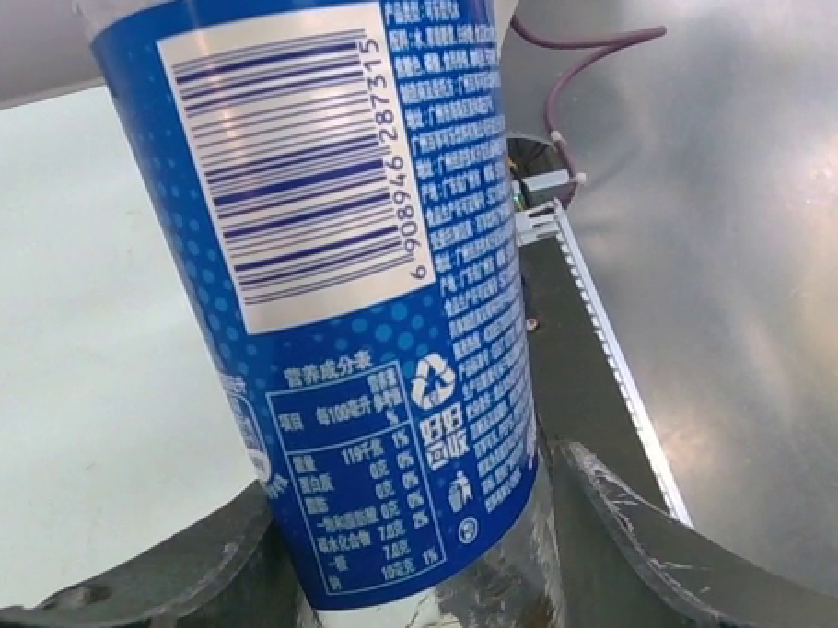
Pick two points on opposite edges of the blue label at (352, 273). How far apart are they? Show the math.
Actual size: about 4.6 cm
Edges: (202, 331), (512, 212)
Apparent size = sqrt((512 - 202)^2 + (331 - 212)^2) = 332 px
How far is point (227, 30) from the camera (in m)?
0.077
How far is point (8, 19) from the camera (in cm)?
65.6
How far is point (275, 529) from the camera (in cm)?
10.7
